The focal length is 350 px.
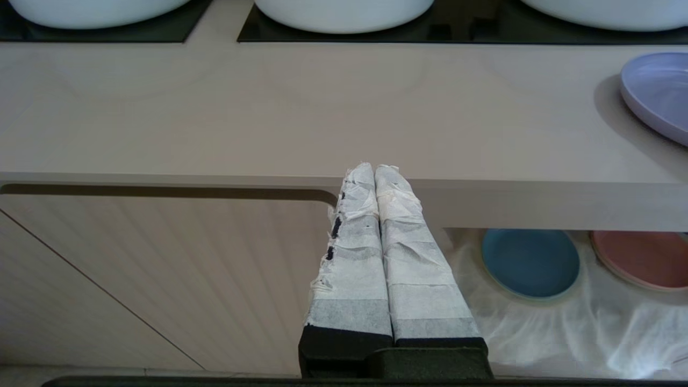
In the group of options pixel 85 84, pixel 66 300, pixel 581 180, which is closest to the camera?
pixel 581 180

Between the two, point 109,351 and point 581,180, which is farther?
point 109,351

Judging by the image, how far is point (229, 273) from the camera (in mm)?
496

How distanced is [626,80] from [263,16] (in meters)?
0.508

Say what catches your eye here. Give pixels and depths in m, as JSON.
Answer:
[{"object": "pink plate", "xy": [642, 257], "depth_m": 0.709}, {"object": "blue plate", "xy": [529, 263], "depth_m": 0.718}]

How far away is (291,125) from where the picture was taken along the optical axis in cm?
38.6

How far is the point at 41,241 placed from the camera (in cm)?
45.1

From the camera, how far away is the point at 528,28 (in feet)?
1.716

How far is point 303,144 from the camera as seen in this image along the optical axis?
36.7 centimetres

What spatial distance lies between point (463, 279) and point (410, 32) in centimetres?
48.1

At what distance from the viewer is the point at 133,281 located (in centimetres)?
53.2

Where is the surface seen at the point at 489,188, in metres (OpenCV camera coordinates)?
(0.140, -0.010, 0.338)

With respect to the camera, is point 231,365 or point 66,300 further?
point 231,365

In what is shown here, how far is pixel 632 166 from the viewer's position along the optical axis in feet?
1.123

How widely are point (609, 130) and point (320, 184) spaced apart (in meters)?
0.319

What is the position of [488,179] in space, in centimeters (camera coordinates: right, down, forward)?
(13.7, -1.8, 33.1)

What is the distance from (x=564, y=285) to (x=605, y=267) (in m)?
0.106

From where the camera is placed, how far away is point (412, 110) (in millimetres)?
400
